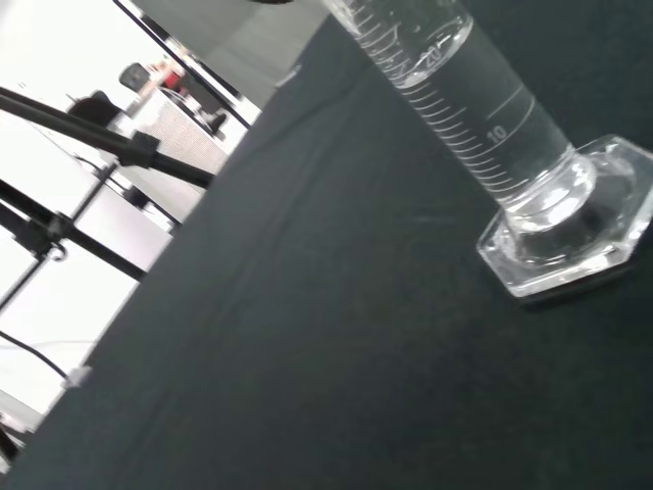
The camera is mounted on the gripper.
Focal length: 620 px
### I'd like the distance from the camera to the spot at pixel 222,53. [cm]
~263.6cm

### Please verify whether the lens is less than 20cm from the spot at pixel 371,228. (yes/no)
no

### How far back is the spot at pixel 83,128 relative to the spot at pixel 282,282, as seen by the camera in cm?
~33.4cm

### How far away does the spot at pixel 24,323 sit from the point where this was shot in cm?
~173.9cm

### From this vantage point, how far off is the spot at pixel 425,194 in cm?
~27.9cm

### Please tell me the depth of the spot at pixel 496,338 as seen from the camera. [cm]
~18.4cm

